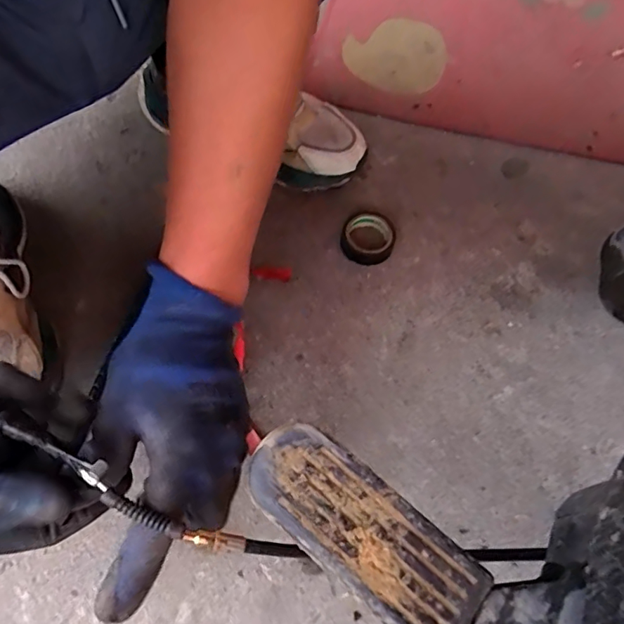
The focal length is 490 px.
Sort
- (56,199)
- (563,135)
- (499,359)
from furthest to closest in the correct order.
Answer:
(563,135) → (56,199) → (499,359)

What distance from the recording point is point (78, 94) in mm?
364

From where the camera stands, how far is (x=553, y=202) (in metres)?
0.540

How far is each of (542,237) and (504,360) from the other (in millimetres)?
156

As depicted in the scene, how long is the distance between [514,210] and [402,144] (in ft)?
0.481

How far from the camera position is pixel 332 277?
1.615 feet

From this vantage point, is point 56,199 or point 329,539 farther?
point 56,199

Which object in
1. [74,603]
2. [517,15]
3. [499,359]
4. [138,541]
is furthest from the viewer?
[517,15]

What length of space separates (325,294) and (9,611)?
13.99 inches

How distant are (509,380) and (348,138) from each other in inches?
11.24

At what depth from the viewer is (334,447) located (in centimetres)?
18.4

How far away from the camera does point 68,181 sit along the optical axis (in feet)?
1.705

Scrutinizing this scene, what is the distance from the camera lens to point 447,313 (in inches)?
18.78

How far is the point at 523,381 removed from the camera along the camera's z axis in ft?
1.466

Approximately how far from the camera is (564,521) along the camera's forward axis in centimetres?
22.0

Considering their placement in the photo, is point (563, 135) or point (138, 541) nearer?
point (138, 541)

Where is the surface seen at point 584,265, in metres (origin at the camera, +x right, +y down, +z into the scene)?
(0.278, -0.047, 0.497)

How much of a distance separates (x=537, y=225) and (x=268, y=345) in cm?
32.2

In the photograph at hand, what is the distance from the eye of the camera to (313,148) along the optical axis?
49.7 cm

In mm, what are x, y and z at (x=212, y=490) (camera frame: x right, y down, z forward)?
(-54, 97, 264)

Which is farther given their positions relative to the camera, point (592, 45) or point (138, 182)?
point (592, 45)

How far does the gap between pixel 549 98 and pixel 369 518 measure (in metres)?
0.625

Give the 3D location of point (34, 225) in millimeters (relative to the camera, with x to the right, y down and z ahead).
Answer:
(-280, -88, 492)
